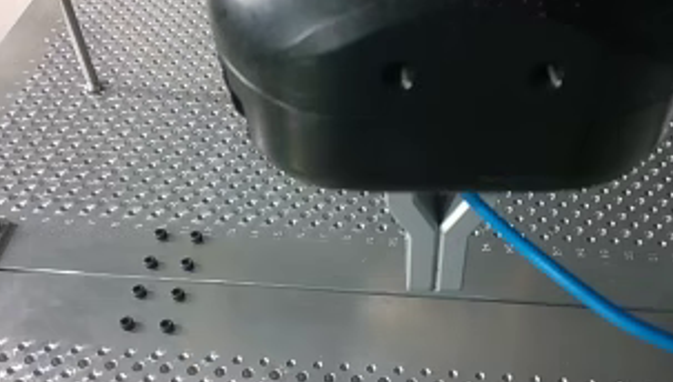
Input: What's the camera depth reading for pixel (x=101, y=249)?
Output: 22.8 inches.
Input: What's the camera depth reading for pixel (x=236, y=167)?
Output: 25.4 inches.
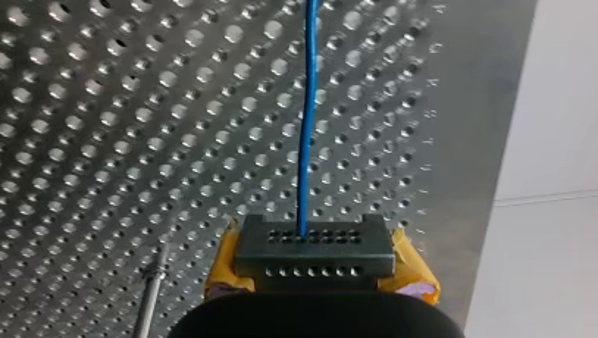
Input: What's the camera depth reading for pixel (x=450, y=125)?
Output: 10.4 inches.
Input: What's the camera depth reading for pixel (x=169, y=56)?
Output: 9.2 inches.
